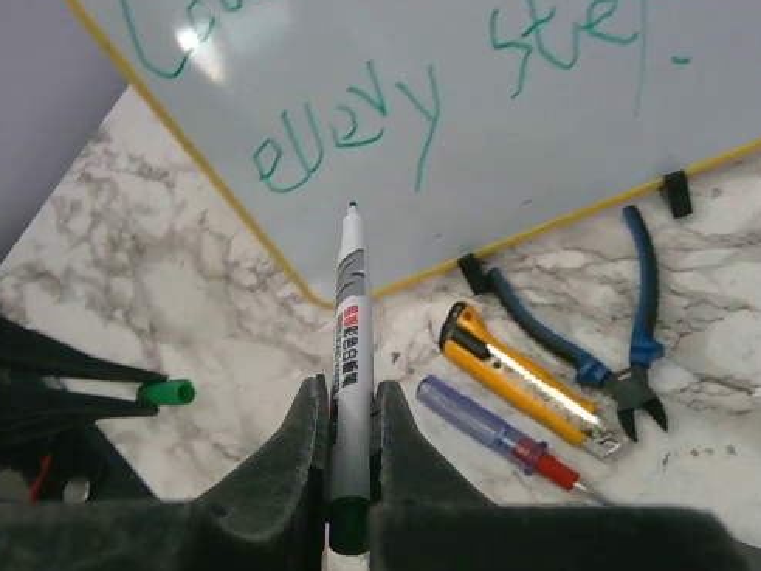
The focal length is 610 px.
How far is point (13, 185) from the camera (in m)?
0.728
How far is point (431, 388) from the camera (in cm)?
41.5
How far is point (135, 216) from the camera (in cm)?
63.7
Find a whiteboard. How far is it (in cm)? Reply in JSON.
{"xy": [484, 89], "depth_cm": 34.7}
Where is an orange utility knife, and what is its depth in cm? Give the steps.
Location: (504, 370)
Edges: (446, 321), (611, 453)
Size in pixels = √((611 − 446)² + (453 − 321)²) = 211 px
True size ≈ 13.6 cm
Distance from the camera = focal length × true size ÷ size in pixels = 610 × 13.6 ÷ 211 = 39.3 cm
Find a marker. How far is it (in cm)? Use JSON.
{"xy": [349, 424], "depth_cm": 12.8}
